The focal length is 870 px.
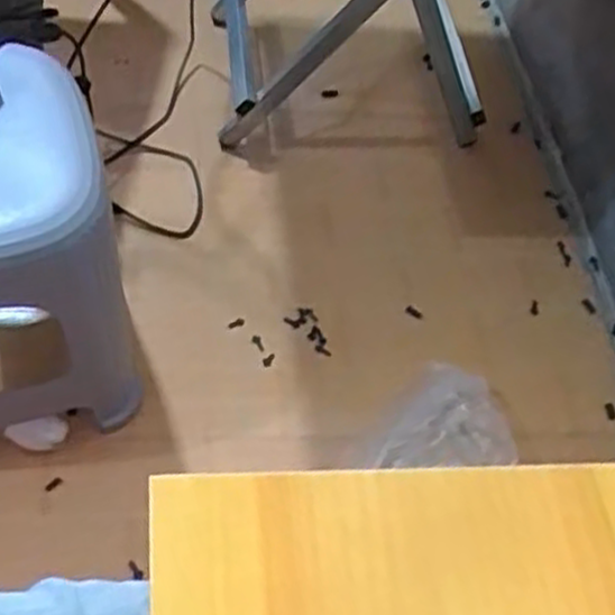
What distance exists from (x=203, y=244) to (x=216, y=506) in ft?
2.230

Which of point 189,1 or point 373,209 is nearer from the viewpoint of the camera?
point 373,209

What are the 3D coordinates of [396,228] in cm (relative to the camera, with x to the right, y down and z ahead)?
(10.9, -9.9, 107.6)

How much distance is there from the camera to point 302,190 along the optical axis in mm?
1112

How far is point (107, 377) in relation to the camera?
0.825 meters

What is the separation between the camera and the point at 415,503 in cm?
37.8

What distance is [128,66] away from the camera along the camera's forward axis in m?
1.216

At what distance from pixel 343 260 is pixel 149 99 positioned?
409 millimetres

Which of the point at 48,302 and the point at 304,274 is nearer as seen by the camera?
the point at 48,302

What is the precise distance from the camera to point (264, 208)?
3.532 ft

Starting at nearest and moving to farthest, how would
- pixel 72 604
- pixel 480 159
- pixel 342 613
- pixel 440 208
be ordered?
pixel 342 613 → pixel 72 604 → pixel 440 208 → pixel 480 159

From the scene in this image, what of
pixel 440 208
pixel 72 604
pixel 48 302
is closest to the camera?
pixel 72 604

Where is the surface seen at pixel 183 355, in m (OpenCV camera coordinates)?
(-0.137, 0.052, 0.953)

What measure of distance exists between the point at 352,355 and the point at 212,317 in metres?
0.163

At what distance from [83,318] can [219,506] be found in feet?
1.421

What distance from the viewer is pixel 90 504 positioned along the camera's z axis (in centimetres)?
84.3

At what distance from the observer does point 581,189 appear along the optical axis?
1.116 metres

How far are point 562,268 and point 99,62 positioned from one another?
2.210 ft

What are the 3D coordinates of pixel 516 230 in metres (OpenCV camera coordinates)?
(0.286, -0.107, 1.208)

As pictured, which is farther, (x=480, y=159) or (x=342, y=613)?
(x=480, y=159)

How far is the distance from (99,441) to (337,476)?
0.544 meters

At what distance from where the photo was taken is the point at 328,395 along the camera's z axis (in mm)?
955

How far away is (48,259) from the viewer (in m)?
0.673
